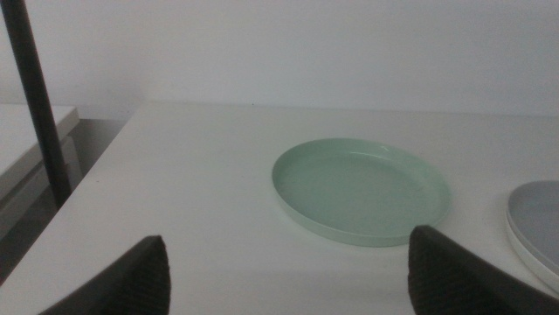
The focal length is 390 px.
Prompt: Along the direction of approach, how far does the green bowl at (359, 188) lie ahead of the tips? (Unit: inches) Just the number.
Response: 11.4

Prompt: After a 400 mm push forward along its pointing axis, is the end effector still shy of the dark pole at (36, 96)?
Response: no

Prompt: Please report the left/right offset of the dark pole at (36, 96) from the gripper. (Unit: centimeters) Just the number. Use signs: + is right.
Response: -22.9

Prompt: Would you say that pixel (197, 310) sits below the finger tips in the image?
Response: yes

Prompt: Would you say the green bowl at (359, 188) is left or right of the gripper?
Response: right

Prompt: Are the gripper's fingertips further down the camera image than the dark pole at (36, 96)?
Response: yes

